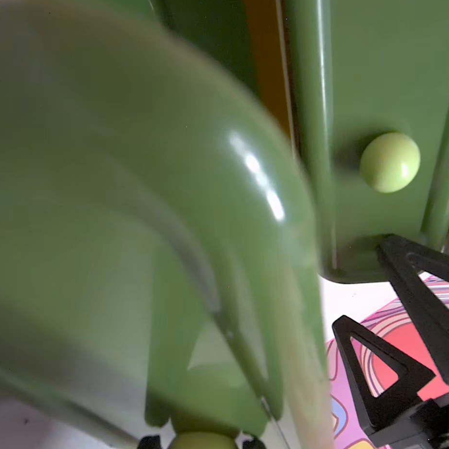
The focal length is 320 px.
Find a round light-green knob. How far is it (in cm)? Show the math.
Pixel: (389, 163)
Endpoints: (370, 142), (410, 181)
Size in pixels = sqrt((410 - 370)^2 + (181 - 142)^2) = 56 px
True size: about 2.3 cm
Depth = focal length * true size / size in pixels = 320 * 2.3 / 56 = 13.1 cm
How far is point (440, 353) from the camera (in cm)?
15.1
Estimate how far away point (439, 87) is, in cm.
12.3
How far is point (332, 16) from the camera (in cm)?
10.9
